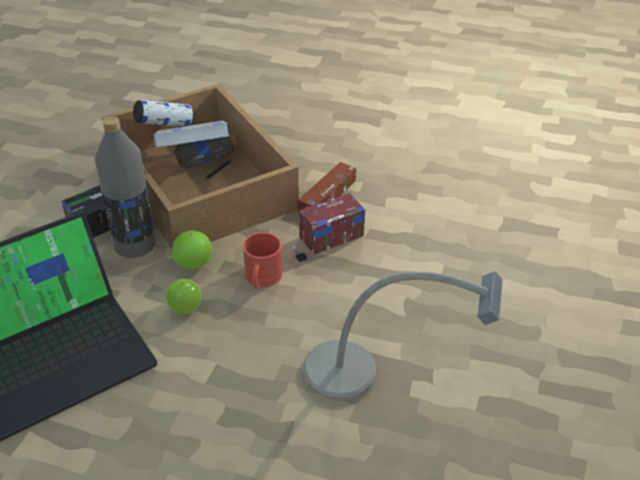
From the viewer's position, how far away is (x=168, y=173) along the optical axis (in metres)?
1.854

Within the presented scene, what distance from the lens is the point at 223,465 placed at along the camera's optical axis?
1274 millimetres

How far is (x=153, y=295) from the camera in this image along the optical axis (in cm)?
155.8

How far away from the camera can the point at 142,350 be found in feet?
4.714

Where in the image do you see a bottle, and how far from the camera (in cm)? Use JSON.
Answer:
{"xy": [124, 192], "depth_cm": 152.5}

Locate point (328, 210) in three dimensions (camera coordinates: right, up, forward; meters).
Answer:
(0.018, 0.062, 1.644)

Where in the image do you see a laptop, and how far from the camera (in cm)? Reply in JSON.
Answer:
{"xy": [59, 325], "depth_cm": 147.9}

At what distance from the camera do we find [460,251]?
166.7 centimetres

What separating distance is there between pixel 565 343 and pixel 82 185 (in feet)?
3.682

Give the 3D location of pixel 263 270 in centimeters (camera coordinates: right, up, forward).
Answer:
(-11.2, -6.0, 154.9)

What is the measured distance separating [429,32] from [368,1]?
0.279 metres

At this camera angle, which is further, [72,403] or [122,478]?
[72,403]

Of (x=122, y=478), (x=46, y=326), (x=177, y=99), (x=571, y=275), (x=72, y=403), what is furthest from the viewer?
(x=177, y=99)

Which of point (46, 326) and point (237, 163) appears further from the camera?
point (237, 163)

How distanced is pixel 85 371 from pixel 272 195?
1.791ft

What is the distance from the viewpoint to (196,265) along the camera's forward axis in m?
1.582

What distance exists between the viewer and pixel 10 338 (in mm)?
1449

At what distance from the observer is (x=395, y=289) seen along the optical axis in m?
1.579

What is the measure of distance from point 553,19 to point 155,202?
59.69 inches
